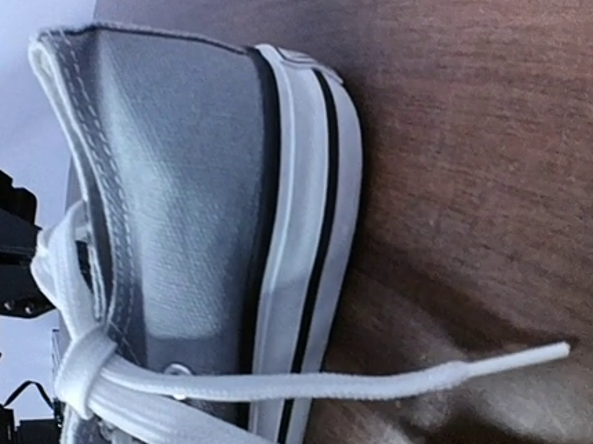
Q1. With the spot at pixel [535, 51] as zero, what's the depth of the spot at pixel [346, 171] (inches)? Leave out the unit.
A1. 1.1

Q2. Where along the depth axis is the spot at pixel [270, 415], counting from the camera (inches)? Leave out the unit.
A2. 4.4

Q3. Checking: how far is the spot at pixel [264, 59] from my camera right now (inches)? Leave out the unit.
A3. 4.2

